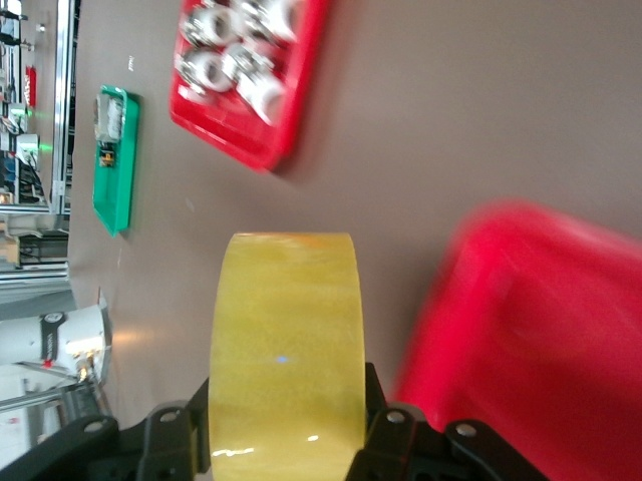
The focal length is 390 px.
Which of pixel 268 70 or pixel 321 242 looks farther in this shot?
pixel 268 70

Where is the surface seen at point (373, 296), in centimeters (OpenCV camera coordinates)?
(4.2, 4.6, 32.9)

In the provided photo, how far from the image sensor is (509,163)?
0.240 metres

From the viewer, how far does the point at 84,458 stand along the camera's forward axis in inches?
3.84

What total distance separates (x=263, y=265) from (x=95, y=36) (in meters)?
1.368

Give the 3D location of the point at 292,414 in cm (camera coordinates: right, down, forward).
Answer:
(-1.0, 5.3, 11.9)

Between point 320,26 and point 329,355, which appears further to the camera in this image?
point 320,26

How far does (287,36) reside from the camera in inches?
14.36

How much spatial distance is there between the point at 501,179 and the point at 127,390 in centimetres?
97.8

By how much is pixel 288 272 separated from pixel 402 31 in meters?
0.250

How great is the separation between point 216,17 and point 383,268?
14.56 inches

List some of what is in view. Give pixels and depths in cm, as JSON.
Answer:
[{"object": "tray", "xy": [531, 342], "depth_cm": 23.0}, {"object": "tape", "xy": [286, 331], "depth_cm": 12.6}]

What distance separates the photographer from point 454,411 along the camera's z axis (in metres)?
0.268

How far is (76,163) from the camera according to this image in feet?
4.659

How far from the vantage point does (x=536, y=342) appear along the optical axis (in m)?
0.228

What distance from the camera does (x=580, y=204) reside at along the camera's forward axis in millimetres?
211

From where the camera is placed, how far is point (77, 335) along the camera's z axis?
3.363 feet

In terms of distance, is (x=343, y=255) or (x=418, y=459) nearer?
(x=418, y=459)
